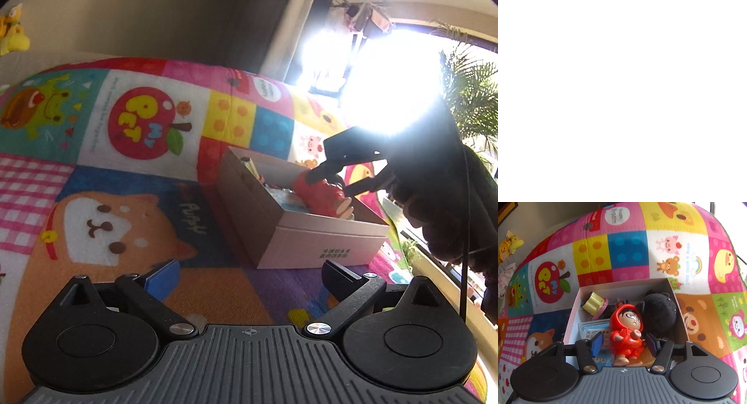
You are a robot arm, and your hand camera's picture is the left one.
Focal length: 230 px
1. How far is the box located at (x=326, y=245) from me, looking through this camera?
24.5 centimetres
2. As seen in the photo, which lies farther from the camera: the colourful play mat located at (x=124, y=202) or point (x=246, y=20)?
Point (x=246, y=20)
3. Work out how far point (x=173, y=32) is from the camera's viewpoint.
90.2 centimetres
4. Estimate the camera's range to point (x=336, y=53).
201.3 centimetres
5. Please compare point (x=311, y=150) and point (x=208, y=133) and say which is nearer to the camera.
Point (x=208, y=133)
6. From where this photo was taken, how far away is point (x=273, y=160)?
39.3 centimetres
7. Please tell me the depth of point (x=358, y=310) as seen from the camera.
6.9 centimetres
